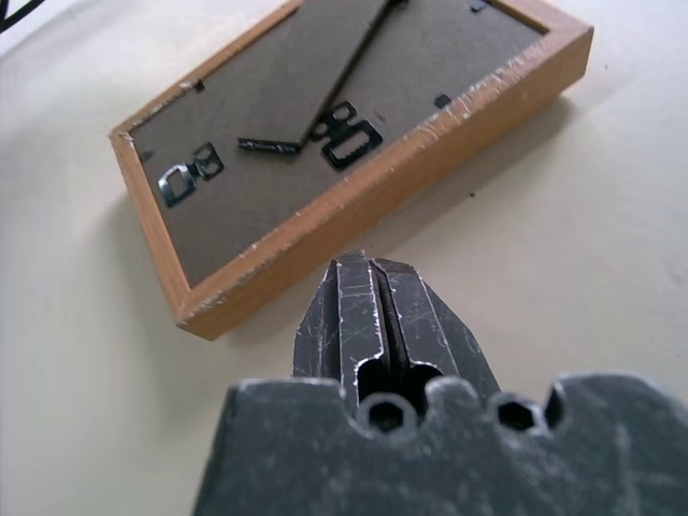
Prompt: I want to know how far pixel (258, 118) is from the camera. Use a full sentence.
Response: Pixel (258, 118) appears at a camera distance of 16.3 cm.

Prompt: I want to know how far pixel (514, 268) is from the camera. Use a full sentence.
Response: Pixel (514, 268) appears at a camera distance of 13.3 cm.

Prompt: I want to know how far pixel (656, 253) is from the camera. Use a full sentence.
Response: Pixel (656, 253) appears at a camera distance of 12.2 cm.

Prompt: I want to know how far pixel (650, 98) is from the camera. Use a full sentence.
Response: Pixel (650, 98) appears at a camera distance of 14.4 cm.

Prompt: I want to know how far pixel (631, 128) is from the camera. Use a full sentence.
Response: Pixel (631, 128) appears at a camera distance of 14.2 cm.

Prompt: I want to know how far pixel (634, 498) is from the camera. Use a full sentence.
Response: Pixel (634, 498) appears at a camera distance of 3.8 cm.

